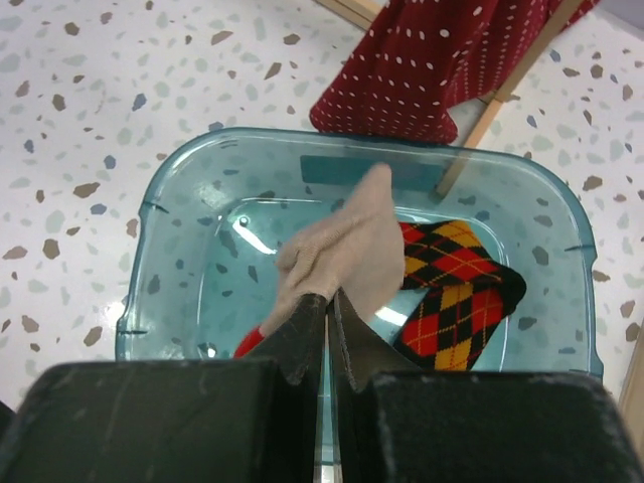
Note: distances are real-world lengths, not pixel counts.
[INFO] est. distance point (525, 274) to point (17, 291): 49.8cm
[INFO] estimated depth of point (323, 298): 12.9cm
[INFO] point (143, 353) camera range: 30.8cm
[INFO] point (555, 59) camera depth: 45.1cm
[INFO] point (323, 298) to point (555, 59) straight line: 47.6cm
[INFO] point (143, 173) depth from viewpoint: 40.6cm
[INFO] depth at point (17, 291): 37.7cm
